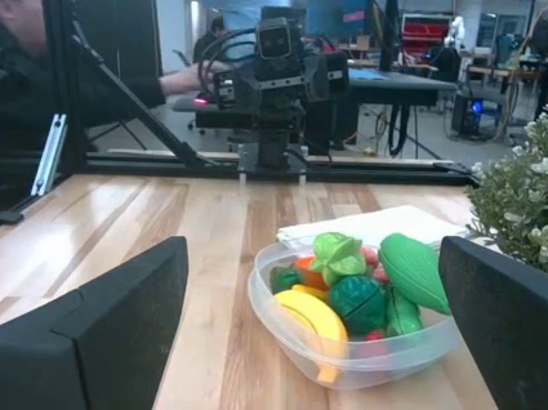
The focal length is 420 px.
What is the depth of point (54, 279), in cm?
43.1
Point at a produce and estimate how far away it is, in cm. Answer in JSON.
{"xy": [356, 293], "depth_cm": 34.3}
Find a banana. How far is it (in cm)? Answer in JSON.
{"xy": [313, 313], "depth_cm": 34.1}
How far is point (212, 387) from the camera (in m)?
0.31
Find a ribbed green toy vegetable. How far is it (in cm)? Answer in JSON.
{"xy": [408, 257], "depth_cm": 36.4}
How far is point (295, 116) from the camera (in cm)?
73.8
